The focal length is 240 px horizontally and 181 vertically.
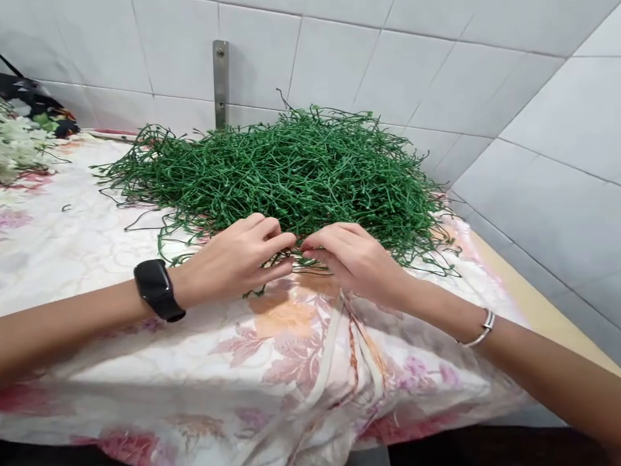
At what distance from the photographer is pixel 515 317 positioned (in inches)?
12.20

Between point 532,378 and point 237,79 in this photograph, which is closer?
point 532,378

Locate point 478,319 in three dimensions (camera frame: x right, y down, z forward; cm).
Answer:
(13.7, 9.5, 22.5)

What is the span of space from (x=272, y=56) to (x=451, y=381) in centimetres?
71.1

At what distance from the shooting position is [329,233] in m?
0.23

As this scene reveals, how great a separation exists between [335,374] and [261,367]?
0.06 meters

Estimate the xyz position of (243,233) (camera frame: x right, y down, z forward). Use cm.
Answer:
(-5.9, 0.1, 20.8)

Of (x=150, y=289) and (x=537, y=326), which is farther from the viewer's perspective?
(x=537, y=326)

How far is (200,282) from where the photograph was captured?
0.18 m

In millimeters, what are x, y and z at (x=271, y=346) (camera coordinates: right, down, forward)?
(-36, 132, 217)

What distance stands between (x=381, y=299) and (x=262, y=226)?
5.29 inches

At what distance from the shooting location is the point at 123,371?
17.9cm

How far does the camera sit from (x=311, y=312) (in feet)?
0.82

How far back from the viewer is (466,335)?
22.5 cm

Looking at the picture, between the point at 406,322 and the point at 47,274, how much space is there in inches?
14.76

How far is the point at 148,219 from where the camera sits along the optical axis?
0.32 meters

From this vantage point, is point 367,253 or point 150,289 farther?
point 367,253

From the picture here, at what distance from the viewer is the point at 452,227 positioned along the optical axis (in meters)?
0.44

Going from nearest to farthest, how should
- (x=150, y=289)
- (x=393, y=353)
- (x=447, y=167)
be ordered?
1. (x=150, y=289)
2. (x=393, y=353)
3. (x=447, y=167)

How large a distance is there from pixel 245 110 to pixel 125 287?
1.854 feet

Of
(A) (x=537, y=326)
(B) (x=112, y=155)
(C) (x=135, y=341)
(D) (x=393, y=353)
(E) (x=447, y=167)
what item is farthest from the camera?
(E) (x=447, y=167)

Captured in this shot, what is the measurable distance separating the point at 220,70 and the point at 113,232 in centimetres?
48.6

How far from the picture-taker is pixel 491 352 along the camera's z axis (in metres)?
0.22
